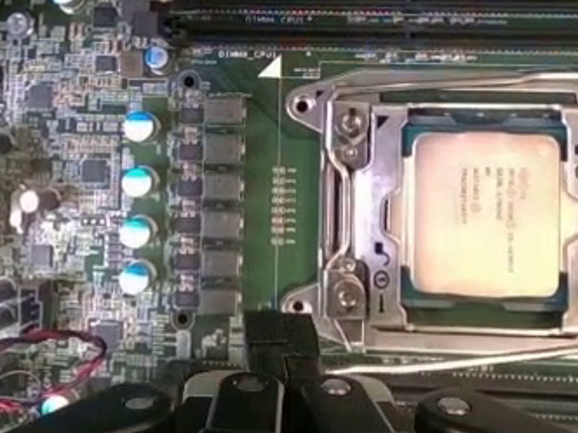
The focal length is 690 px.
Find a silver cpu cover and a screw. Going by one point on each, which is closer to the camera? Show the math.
Silver cpu cover: at (476, 190), depth ≈ 17.7 cm
Screw: at (453, 406), depth ≈ 10.4 cm
Compare the depths: 10.4 < 17.7
Closer to the camera: screw
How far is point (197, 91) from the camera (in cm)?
19.3
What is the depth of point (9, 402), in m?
0.183
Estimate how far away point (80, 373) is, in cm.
18.9
